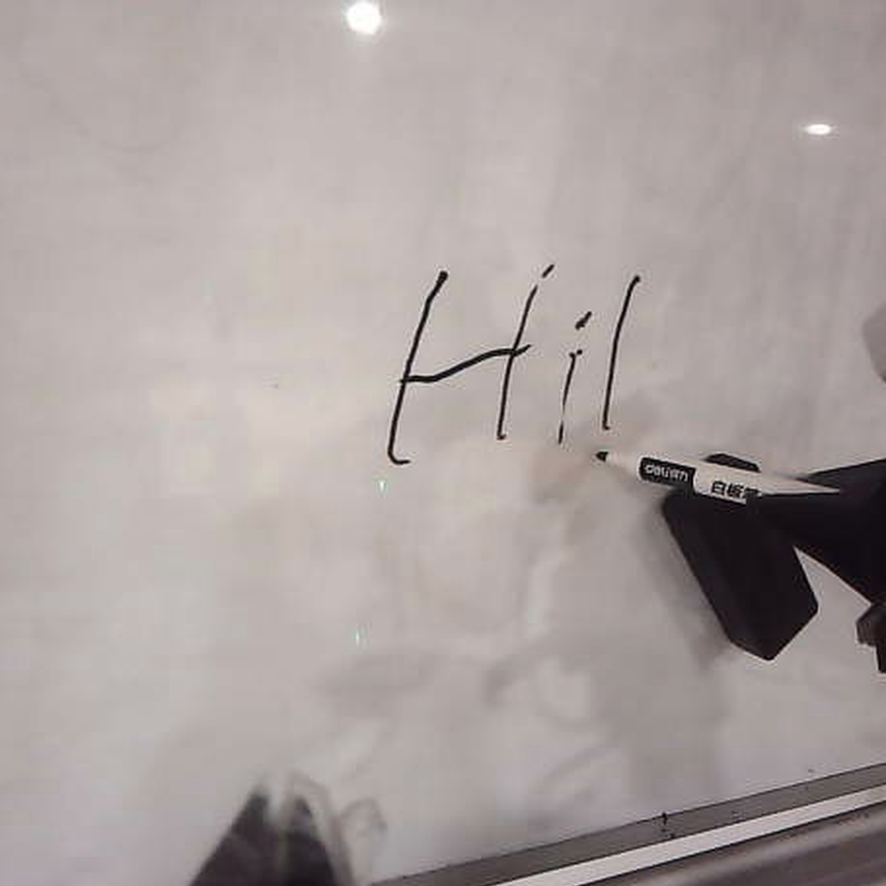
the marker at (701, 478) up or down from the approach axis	down
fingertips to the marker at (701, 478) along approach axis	11.4 in
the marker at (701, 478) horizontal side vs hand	right
